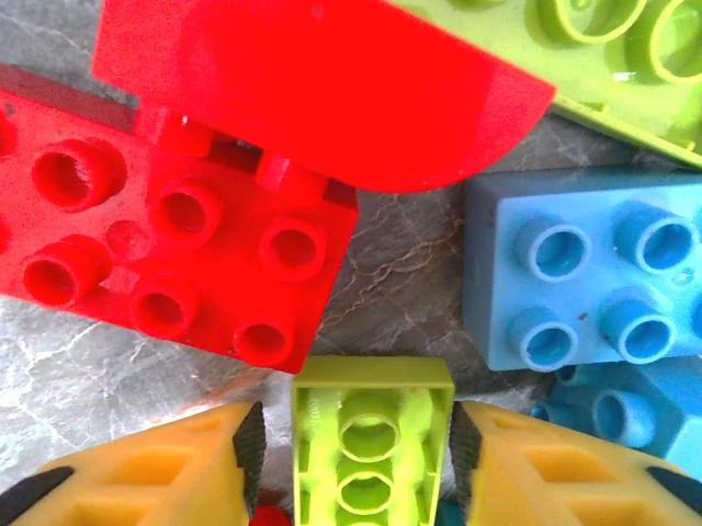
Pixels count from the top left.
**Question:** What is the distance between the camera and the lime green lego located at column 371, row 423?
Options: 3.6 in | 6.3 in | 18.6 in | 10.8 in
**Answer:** 3.6 in

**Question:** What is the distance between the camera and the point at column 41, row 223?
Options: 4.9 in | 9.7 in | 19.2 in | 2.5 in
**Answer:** 2.5 in

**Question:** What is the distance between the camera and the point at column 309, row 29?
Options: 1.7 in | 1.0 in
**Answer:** 1.7 in

